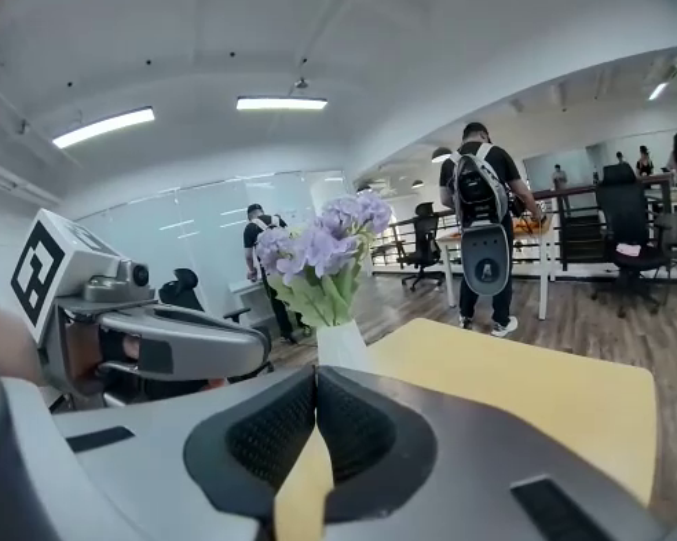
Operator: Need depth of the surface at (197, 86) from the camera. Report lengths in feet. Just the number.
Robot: 6.7
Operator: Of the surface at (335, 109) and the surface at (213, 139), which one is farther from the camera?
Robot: surface at (335, 109)
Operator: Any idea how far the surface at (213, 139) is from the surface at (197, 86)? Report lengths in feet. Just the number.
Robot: 3.4
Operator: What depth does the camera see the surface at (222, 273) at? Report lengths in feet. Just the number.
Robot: 10.4
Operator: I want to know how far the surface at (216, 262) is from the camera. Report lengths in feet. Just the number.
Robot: 10.3
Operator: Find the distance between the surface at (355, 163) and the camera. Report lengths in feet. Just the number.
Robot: 14.3
